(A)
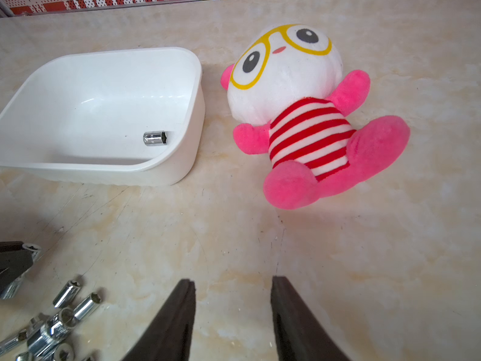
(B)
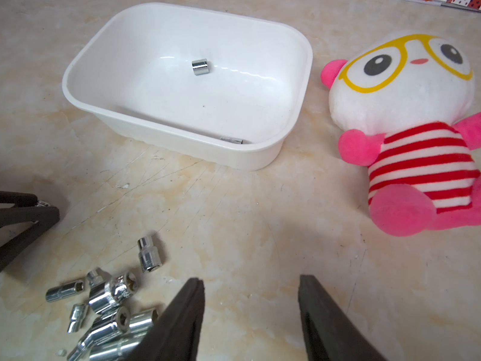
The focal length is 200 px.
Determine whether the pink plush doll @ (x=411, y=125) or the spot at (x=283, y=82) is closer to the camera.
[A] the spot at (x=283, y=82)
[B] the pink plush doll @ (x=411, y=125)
B
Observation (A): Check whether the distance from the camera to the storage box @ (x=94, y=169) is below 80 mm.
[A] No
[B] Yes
A
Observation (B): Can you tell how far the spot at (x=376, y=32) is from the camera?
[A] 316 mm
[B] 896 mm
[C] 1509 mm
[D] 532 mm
A
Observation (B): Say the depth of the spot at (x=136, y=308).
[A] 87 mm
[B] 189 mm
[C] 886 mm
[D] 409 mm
B
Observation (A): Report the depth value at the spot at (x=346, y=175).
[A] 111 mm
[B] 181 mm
B
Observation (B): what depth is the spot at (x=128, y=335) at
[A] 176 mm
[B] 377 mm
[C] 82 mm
A
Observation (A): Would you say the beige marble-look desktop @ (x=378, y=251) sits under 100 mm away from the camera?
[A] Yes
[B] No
B
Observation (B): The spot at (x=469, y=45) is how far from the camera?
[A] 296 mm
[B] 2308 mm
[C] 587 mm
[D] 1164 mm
A
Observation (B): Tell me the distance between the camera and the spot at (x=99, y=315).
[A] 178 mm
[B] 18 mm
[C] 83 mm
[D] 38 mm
A
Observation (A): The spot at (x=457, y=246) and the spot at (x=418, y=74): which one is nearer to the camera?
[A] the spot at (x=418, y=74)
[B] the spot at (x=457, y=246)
B
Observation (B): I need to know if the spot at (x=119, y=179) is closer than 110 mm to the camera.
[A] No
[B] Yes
A
